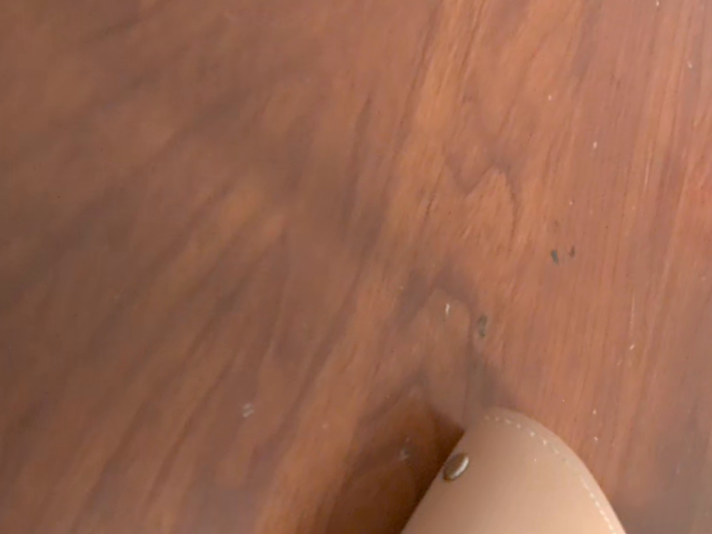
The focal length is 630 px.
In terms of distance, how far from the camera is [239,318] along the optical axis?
0.403 ft

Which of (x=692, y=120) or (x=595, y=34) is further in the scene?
(x=692, y=120)

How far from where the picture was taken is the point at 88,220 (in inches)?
4.39

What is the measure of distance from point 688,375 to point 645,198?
0.070m

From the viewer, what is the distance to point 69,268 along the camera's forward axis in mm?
109

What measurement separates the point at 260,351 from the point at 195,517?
3.0 centimetres

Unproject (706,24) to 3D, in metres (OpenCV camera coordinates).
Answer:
(0.133, -0.087, 0.232)

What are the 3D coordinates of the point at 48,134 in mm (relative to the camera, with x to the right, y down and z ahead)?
(-43, -17, 110)

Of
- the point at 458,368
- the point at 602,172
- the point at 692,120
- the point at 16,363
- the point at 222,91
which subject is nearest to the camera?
the point at 16,363

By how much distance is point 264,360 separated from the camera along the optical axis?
12.5cm

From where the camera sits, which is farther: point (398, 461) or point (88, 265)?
point (398, 461)

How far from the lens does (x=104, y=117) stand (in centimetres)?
11.4

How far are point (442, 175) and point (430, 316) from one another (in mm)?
31

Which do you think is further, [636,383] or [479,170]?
[636,383]

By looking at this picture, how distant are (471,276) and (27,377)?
0.092 meters

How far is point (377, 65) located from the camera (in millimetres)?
146

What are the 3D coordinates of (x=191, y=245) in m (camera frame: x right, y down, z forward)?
(-0.026, -0.002, 0.120)

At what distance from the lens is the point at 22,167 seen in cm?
10.7

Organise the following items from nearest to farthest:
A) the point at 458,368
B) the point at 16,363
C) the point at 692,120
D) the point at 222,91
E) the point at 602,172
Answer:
1. the point at 16,363
2. the point at 222,91
3. the point at 458,368
4. the point at 602,172
5. the point at 692,120

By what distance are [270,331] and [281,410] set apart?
1.4 centimetres

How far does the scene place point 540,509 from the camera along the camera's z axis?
11.9 cm

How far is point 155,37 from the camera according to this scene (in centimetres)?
12.0

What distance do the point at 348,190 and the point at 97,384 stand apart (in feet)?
0.191
